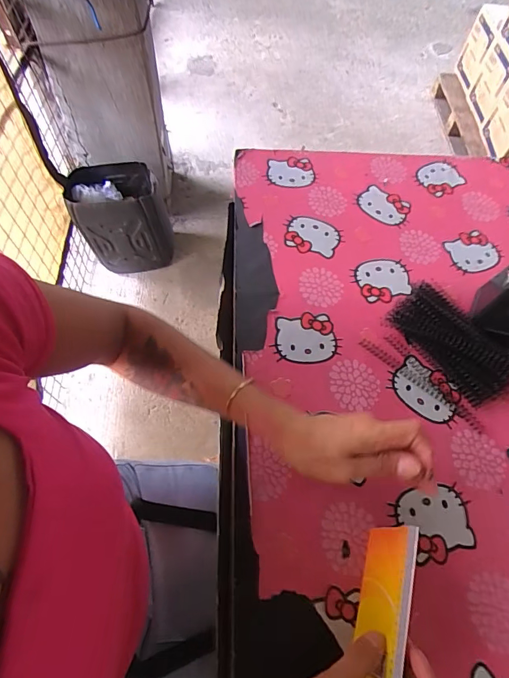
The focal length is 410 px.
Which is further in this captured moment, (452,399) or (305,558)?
(452,399)

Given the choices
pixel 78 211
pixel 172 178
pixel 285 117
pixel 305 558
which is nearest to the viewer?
pixel 305 558

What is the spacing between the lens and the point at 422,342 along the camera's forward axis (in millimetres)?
537

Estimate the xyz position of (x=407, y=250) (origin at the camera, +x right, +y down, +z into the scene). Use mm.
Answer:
(237, -138, 635)

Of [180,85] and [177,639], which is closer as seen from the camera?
[177,639]

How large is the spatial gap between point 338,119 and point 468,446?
236.4 centimetres

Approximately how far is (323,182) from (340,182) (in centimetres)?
3.1

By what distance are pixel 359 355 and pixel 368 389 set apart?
4.8 cm

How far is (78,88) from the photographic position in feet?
4.398

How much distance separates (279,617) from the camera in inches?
15.69

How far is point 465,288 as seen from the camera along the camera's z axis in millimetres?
604

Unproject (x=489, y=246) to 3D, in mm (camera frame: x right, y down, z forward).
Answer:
(370, -146, 647)

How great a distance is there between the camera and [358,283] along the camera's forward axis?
0.597 metres

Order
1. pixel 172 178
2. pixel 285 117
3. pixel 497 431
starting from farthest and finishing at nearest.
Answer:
1. pixel 285 117
2. pixel 172 178
3. pixel 497 431

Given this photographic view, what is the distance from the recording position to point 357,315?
566 millimetres

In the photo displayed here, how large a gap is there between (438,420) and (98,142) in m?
1.523

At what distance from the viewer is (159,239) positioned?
165.3cm

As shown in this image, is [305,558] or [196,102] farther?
[196,102]

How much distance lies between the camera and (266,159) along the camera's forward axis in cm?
71.5

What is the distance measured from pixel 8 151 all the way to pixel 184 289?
30.75 inches

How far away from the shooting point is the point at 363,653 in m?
0.332

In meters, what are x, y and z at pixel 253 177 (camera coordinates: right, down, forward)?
(-0.002, -0.271, 0.691)

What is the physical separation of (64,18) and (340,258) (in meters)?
1.165
